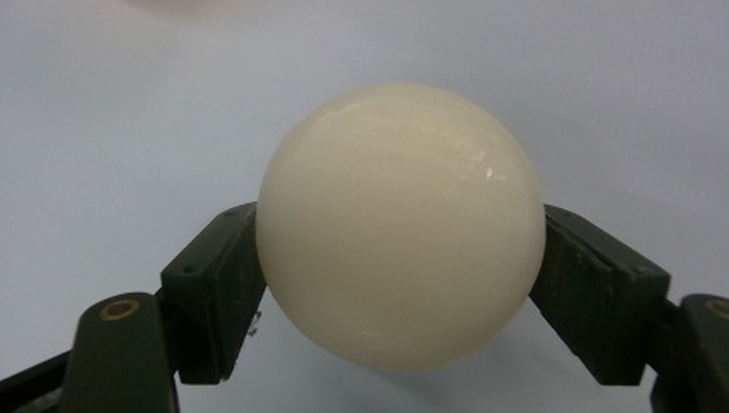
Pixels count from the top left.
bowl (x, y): No bowl in view
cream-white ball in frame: YES
